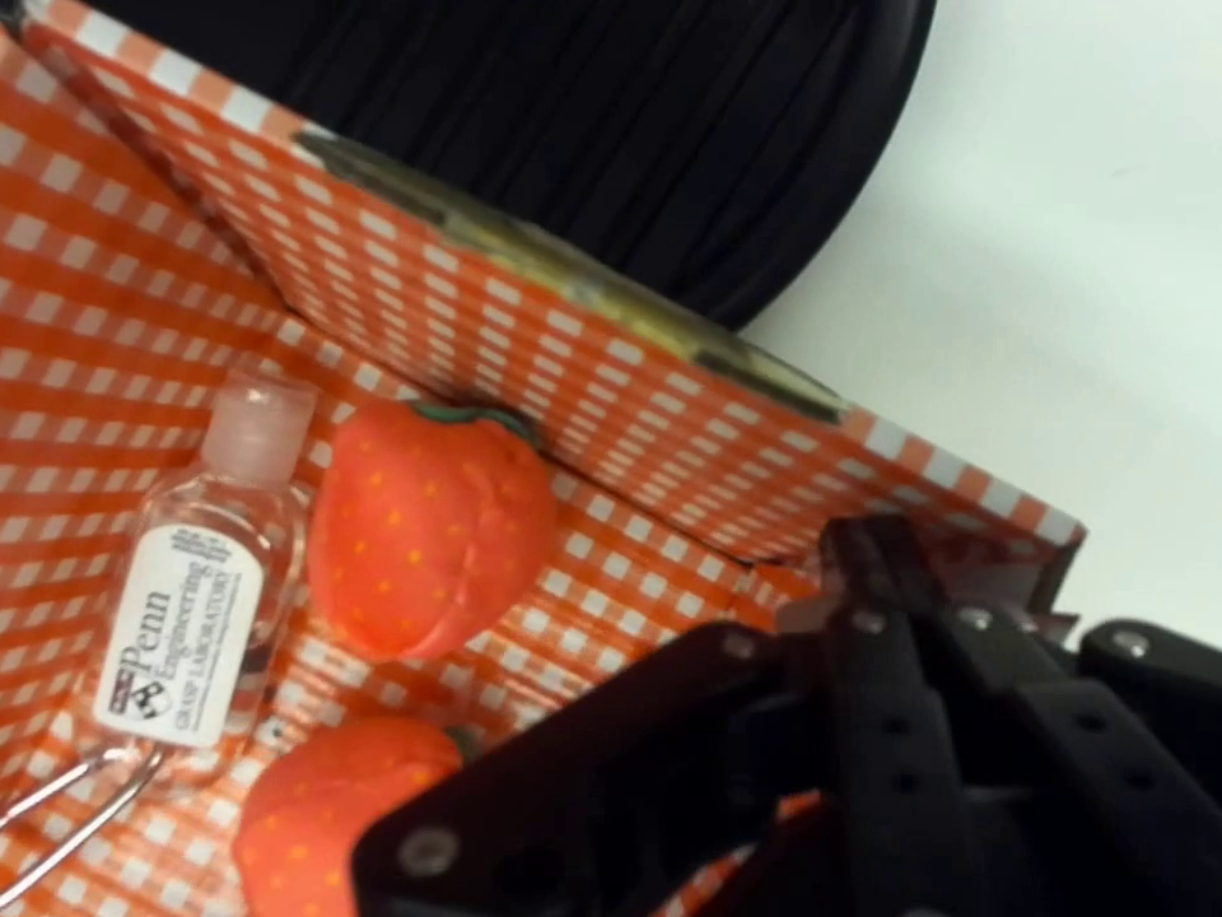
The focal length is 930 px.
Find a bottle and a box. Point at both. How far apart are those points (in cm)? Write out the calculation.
Bottle: pixel (209, 577), depth ≈ 21.1 cm
Box: pixel (141, 233), depth ≈ 17.2 cm
Offset in the image plane ≈ 6.9 cm
Depth offset = 21.1 - 17.2 = 3.9 cm
Distance = √(offset in the image plane² + depth offset²) = √(6.9² + 3.9²) = 7.9 cm
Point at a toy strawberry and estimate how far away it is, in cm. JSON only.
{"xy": [435, 507], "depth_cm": 18.9}
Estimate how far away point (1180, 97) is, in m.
0.243
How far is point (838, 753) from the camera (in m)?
0.093
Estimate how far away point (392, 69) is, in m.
0.229
